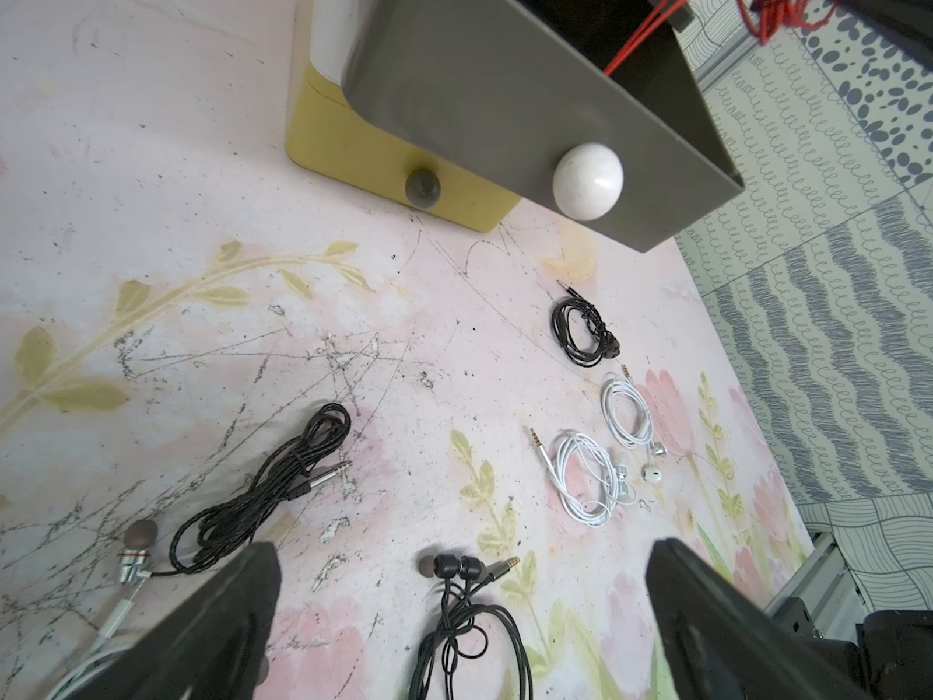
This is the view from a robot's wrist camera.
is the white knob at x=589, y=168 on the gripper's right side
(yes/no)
Yes

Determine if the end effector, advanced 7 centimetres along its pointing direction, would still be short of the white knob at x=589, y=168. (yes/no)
Yes

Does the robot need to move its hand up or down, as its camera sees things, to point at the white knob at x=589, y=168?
Up

